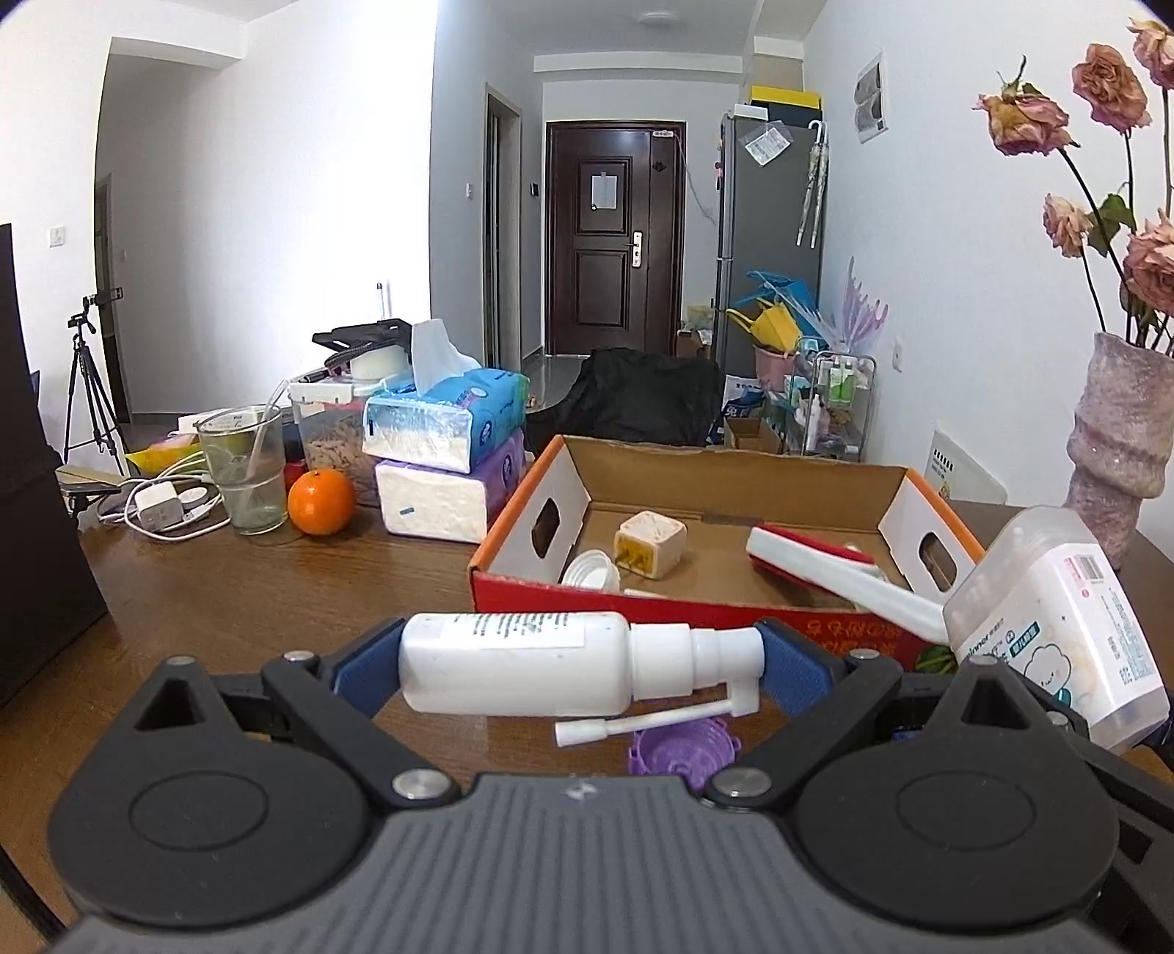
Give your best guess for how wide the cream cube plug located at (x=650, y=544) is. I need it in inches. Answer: Roughly 2.2 in.
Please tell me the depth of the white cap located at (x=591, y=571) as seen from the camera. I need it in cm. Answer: Roughly 35.7 cm.
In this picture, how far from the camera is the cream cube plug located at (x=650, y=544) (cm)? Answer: Roughly 39.1 cm.
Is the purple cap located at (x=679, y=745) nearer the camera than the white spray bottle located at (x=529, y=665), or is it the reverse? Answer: The white spray bottle.
